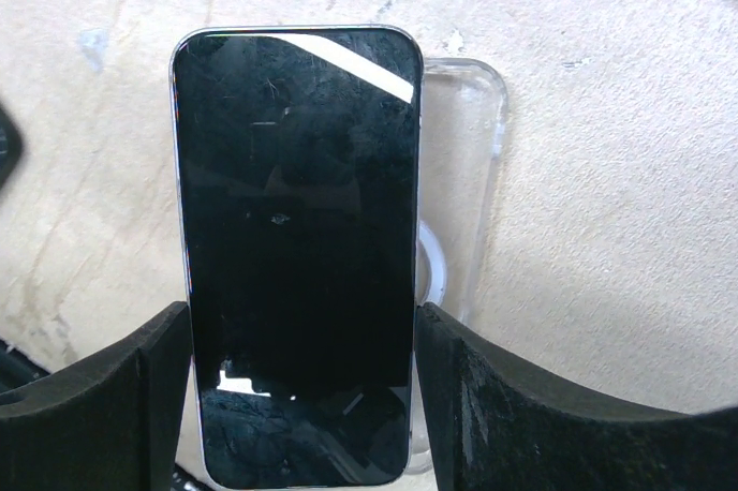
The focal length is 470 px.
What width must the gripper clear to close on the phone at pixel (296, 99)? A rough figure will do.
7 centimetres

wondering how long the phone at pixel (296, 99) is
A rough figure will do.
14 centimetres

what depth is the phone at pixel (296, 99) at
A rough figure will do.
13 centimetres

